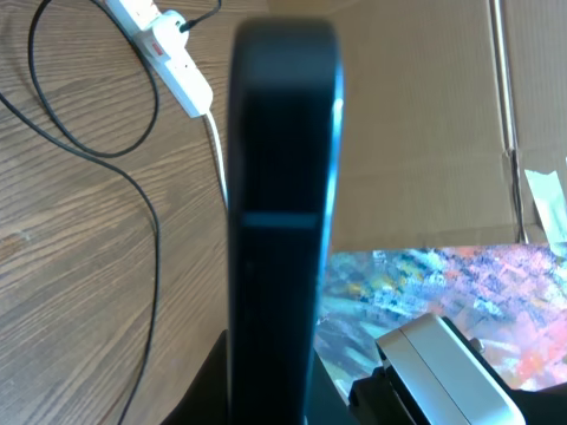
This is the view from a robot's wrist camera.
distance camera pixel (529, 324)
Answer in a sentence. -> It's 39.9 inches away.
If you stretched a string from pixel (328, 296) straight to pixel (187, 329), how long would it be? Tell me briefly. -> Just about 28.2 inches.
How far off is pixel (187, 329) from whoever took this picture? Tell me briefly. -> About 21.4 inches.
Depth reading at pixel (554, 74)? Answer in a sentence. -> I'd estimate 30.8 inches.
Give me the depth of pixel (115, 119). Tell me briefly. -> Somewhere near 18.5 inches.
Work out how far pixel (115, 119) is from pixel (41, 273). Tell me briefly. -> 8.3 inches
